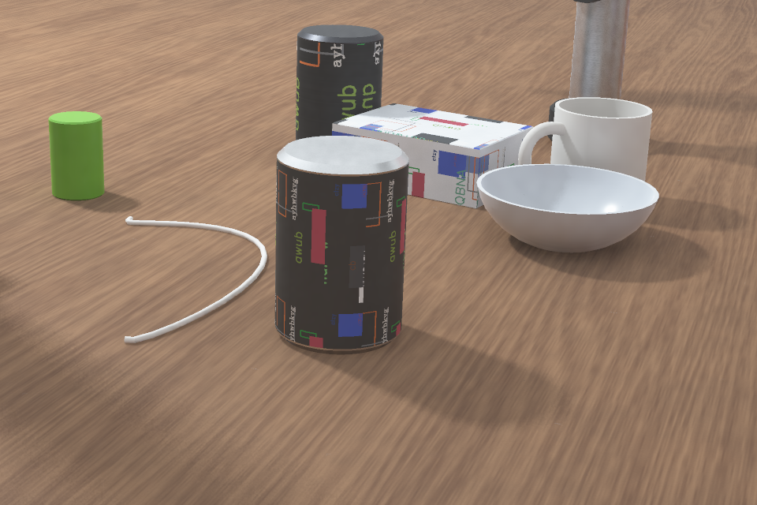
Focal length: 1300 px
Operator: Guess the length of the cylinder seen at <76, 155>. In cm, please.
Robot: roughly 6.7 centimetres
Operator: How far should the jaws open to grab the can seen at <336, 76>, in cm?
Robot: roughly 7.2 centimetres
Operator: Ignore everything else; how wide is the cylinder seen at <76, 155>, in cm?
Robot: roughly 3.9 centimetres
